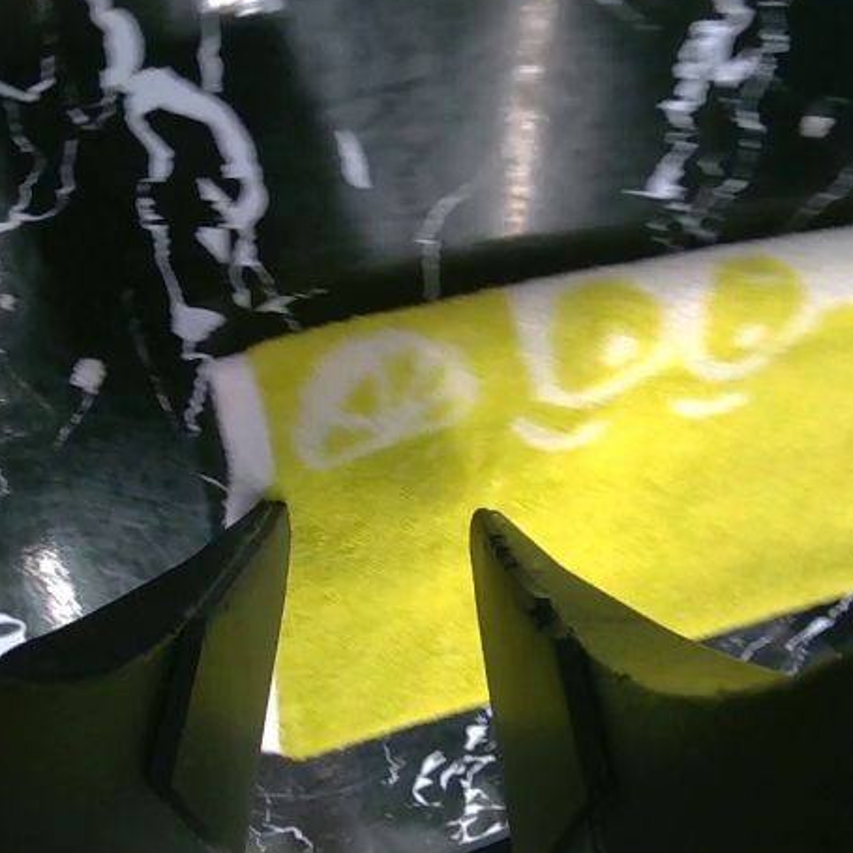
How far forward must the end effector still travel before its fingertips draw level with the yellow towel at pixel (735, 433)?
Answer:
about 0.034 m
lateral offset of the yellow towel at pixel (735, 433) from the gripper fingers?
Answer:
right 0.087 m
